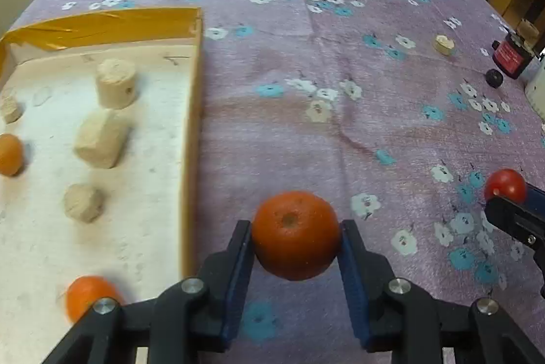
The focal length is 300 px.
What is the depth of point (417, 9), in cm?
41.8
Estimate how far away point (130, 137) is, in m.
0.20
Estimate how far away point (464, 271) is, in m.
0.18
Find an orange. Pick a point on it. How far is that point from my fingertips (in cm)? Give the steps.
Where the fingertips would meet: pixel (293, 228), depth ≈ 13.1 cm
Orange: pixel (295, 234), depth ≈ 10.2 cm
Forward = object depth - fingertip depth = 10.2 - 13.1 = -2.9 cm
Right of the fingertips ≈ 0.1 cm
Down from the fingertips ≈ -0.5 cm
Distance = √(forward² + right² + down²) = √((-2.9)² + 0.1² + (-0.5)²) = 2.9 cm
